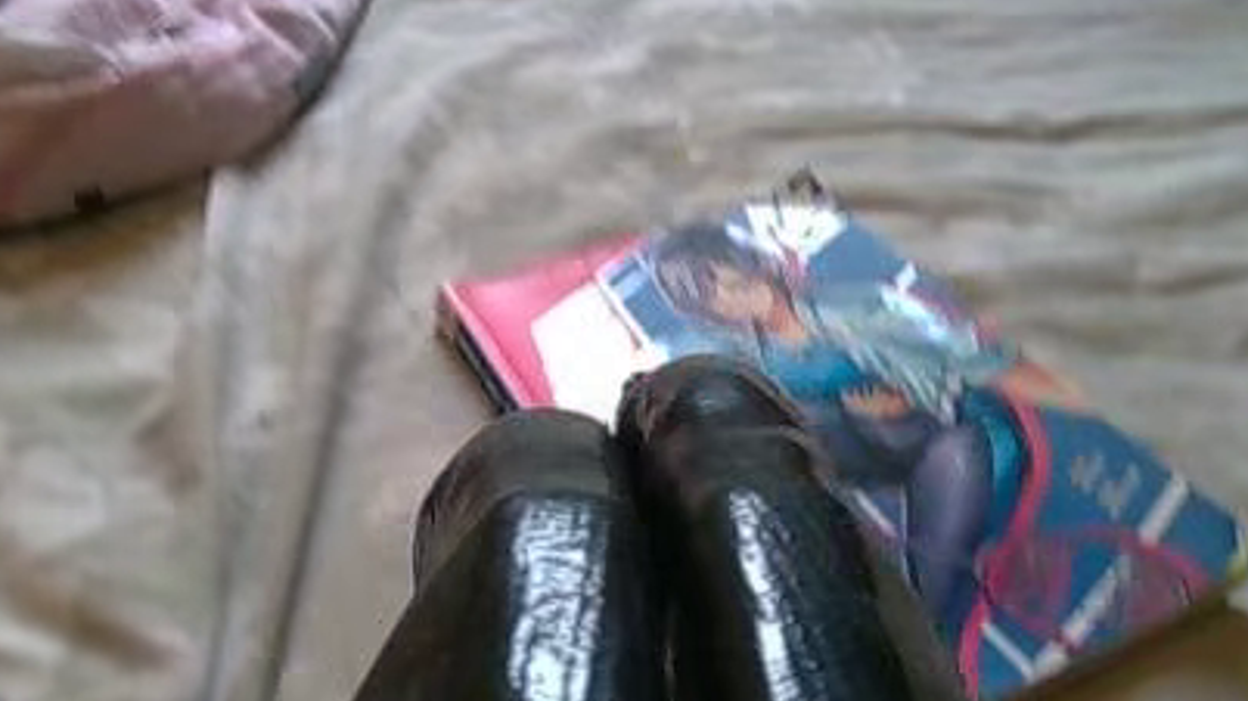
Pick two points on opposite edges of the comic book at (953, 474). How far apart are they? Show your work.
Real size ≈ 22.1 cm
Edge pixels: (590, 252), (1183, 615)
Apparent size = √((1183 − 590)² + (615 − 252)²) = 695 px
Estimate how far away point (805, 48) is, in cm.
55.7
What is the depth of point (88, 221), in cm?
45.2
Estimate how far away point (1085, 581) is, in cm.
32.4
